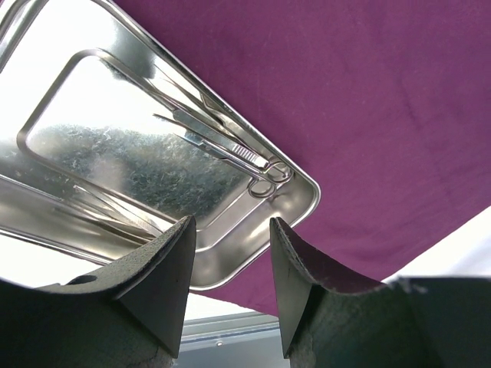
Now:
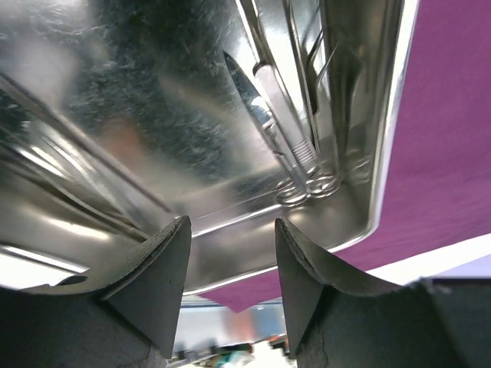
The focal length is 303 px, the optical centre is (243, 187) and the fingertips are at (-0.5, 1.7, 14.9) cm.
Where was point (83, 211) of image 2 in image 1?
[129, 239]
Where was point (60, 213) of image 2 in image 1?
[115, 241]
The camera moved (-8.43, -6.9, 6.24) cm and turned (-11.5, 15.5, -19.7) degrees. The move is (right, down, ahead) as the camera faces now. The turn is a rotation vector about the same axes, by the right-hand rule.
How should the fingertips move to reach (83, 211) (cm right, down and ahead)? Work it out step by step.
In image 1: (129, 239)
Lens distortion: small
Without the rotation = (129, 239) rotated by (11.5, -15.5, 19.7) degrees = (21, 118)
Shift in y = 118 - 211 = -93 px
Pixels from centre = 118 - 187 = -69 px
Depth = (focal length * move down - pixels from centre * move ahead) / shift = (303 * (-6.9) - (-69) * 6.24) / (-93) = (-2090.7 - (-430.56)) / (-93) = -1660.14 / (-93) = 17.9 cm
Right of the camera = (x - centre x) * depth / focal length = (83 - 243) * 17.9 / 303 = -9.5 cm
Down from the camera = (y - centre y) * depth / focal length = (211 - 187) * 17.9 / 303 = 1.4 cm
Offset = (right, down, depth) - fingertips = (-9.5, 1.4, 17.9) - (-0.5, 1.7, 14.9) = (-9.0, -0.3, 3.0) cm
Between the fingers? no
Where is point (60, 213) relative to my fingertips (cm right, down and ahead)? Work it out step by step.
In image 1: (115, 241)
Lens distortion: small
Without the rotation = (115, 241) rotated by (11.5, -15.5, 19.7) degrees = (2, 114)
Shift in y = 114 - 213 = -99 px
Pixels from centre = 114 - 187 = -73 px
Depth = (focal length * move down - pixels from centre * move ahead) / shift = (303 * (-6.9) - (-73) * 6.24) / (-99) = (-2090.7 - (-455.52)) / (-99) = -1635.18 / (-99) = 16.5 cm
Right of the camera = (x - centre x) * depth / focal length = (60 - 243) * 16.5 / 303 = -10.0 cm
Down from the camera = (y - centre y) * depth / focal length = (213 - 187) * 16.5 / 303 = 1.4 cm
Offset = (right, down, depth) - fingertips = (-10.0, 1.4, 16.5) - (-0.5, 1.7, 14.9) = (-9.5, -0.3, 1.6) cm
Between the fingers? no
